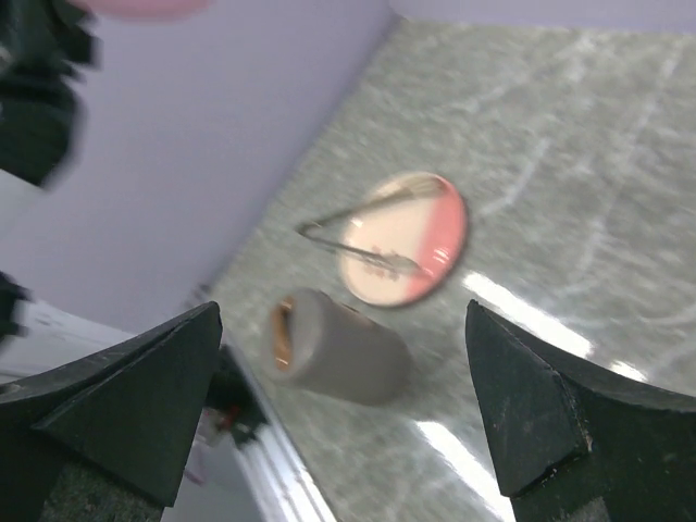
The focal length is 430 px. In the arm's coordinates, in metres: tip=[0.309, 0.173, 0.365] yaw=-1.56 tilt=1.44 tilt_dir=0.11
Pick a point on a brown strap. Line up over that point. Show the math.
Brown strap: at (278, 315)
Where the gripper would land: (581, 436)
Offset right in the picture ~ -0.237 m
Offset up in the picture ~ 0.120 m
Picture right, in the arm's axes = (cos(yaw), sin(yaw)) = (cos(-1.56), sin(-1.56)) = (0.011, -1.000)
Picture up, in the arm's axes = (-sin(yaw), cos(yaw)) = (1.000, 0.011)
Move = offset right * picture right + offset up * picture up = -0.237 * (0.011, -1.000) + 0.120 * (1.000, 0.011) = (0.117, 0.238) m
Target = tip + move = (0.309, 0.173) + (0.117, 0.238) = (0.426, 0.411) m
Distance to move = sqrt(0.117**2 + 0.238**2) = 0.265 m
Lined up already (within 0.02 m)? 0.265 >= 0.02, so no
